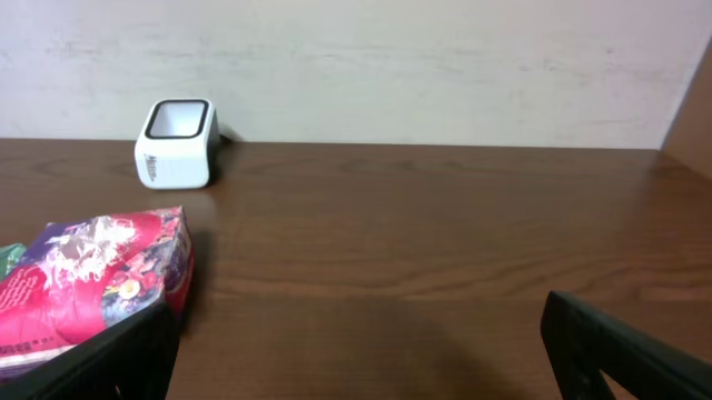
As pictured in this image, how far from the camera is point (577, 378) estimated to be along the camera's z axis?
0.269ft

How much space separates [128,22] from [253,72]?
0.180m

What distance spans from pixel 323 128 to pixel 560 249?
1.236 feet

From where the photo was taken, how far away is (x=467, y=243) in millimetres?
377

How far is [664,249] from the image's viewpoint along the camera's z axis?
0.376m

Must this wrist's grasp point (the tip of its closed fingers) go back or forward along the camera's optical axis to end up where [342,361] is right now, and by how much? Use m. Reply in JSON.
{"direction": "forward", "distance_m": 0.165}

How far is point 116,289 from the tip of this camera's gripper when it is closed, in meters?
0.227

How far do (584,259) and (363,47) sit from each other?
0.391 metres

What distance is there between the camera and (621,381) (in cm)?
6.8

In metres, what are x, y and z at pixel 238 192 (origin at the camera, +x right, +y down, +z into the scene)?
(-0.145, -0.007, 0.459)

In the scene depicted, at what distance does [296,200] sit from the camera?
0.446 meters

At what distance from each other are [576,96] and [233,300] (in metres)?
0.577

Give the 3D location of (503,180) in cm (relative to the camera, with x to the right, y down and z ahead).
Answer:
(20.8, -2.5, 49.8)

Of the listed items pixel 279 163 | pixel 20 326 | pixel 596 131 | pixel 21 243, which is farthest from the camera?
pixel 596 131

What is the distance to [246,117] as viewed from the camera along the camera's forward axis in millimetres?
574

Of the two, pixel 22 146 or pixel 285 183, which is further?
pixel 22 146

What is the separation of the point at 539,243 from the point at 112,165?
0.569 meters

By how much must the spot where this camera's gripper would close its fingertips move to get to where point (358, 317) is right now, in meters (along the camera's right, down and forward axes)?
(0.005, 0.062, 0.199)

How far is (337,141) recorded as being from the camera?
1.957 feet

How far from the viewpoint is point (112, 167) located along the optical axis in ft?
1.677

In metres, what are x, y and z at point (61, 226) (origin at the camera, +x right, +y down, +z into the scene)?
(-0.239, 0.023, 0.293)

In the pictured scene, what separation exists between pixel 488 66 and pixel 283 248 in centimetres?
40.8

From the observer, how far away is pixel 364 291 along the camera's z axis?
31.8 centimetres

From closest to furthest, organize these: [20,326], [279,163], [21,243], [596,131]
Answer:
[20,326]
[21,243]
[279,163]
[596,131]

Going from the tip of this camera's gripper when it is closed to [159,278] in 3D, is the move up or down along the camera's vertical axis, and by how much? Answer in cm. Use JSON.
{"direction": "down", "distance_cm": 2.2}

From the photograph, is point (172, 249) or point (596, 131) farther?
point (596, 131)

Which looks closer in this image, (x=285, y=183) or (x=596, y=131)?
(x=285, y=183)
